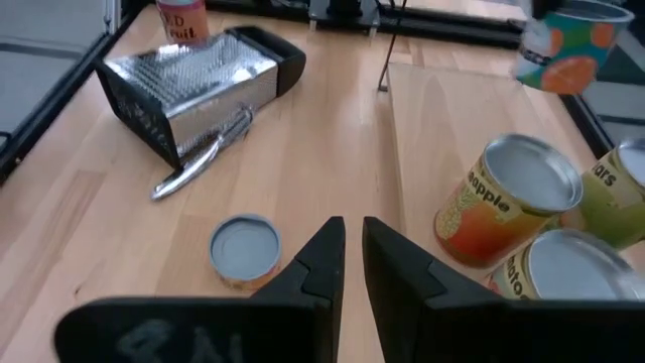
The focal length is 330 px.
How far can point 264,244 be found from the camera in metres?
0.299

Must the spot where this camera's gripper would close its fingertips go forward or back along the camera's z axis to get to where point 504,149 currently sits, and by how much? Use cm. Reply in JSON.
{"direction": "forward", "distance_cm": 13.7}

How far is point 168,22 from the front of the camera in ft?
1.433

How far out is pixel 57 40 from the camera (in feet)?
5.507

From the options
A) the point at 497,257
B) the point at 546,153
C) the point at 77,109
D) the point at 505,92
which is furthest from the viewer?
the point at 505,92

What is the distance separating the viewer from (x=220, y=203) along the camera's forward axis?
13.84 inches

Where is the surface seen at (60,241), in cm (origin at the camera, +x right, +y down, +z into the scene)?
(-24.5, 5.6, 30.7)

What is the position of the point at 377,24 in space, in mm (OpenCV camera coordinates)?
(97, -272, 566)

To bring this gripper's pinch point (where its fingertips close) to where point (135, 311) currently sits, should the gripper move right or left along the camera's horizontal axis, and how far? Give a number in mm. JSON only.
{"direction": "left", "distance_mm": 30}

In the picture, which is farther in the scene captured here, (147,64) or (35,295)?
(147,64)

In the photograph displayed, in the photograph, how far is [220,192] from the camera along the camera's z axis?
0.360 meters

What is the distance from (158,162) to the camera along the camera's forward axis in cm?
37.3

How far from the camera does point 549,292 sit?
0.588 feet

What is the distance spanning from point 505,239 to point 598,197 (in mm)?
87

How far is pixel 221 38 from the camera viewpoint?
43.7 cm

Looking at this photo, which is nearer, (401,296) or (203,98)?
(401,296)

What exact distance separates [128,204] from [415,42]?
52.4 cm

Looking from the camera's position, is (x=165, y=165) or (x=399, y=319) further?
(x=165, y=165)

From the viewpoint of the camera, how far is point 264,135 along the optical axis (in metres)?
0.417

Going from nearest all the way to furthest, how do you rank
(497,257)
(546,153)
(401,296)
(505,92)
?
(401,296), (546,153), (497,257), (505,92)

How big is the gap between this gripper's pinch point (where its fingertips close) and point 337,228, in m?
0.016

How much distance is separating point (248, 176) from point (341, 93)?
0.653 feet

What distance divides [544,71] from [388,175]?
0.186 metres

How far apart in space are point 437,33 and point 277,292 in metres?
0.645

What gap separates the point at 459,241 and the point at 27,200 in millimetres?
416

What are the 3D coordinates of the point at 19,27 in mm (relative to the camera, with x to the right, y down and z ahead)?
(-1579, -809, 1713)

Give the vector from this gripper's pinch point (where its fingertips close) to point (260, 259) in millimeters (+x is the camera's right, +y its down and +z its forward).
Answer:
(-64, 50, 181)
